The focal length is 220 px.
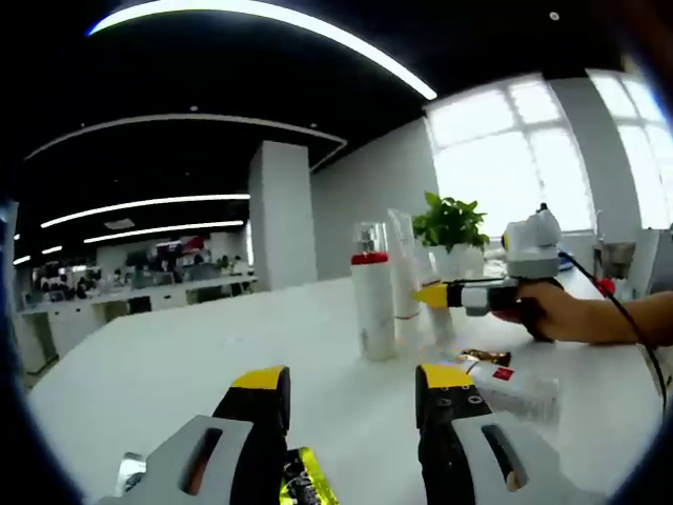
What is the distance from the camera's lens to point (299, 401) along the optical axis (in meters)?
0.182

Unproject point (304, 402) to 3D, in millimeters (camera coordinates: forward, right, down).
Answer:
(180, -41, 129)

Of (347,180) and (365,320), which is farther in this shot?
(347,180)

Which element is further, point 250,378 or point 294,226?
point 294,226

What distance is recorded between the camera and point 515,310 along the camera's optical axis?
0.649 feet

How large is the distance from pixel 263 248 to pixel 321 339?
2565 mm

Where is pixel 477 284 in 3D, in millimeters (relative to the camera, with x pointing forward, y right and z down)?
(216, 144, 20)

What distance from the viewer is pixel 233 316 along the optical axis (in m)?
0.550

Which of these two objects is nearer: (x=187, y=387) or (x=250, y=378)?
(x=250, y=378)

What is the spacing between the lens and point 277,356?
290mm

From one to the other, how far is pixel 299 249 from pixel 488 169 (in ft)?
8.085

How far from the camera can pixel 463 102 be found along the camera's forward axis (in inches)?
71.06

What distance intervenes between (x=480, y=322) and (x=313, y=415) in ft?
0.983

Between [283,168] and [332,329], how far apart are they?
2864 millimetres

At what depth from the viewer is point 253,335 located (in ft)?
1.262

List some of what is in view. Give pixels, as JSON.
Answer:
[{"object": "wide white table", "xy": [158, 368]}]

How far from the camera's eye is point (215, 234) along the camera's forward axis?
15.097ft

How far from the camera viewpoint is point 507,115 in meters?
1.466
